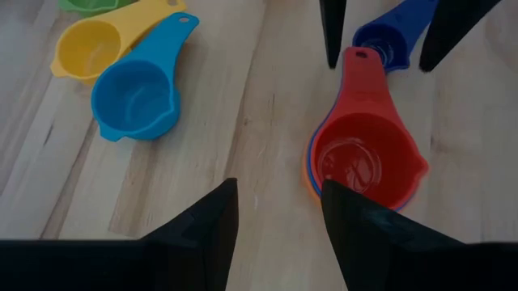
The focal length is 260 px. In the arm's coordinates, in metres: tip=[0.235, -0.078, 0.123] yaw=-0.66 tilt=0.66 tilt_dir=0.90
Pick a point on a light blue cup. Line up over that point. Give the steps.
Light blue cup: pixel (135, 94)
Spot straight below the gripper: (272, 215)
Error right in the picture ~ -0.136 m
Error up in the picture ~ 0.118 m
Picture right, in the arm's axes = (cos(yaw), sin(yaw)) = (cos(-0.66), sin(-0.66)) = (0.790, -0.613)
Picture up, in the arm's axes = (-sin(yaw), cos(yaw)) = (0.613, 0.790)
Move = error right * picture right + error up * picture up = -0.136 * (0.790, -0.613) + 0.118 * (0.613, 0.790) = (-0.035, 0.177) m
New position = tip + move = (0.235, -0.078) + (-0.035, 0.177) = (0.200, 0.099) m
Length of the move = sqrt((-0.035)**2 + 0.177**2) = 0.180 m
Lined up before moving (within 0.02 m)? 0.180 >= 0.02, so no
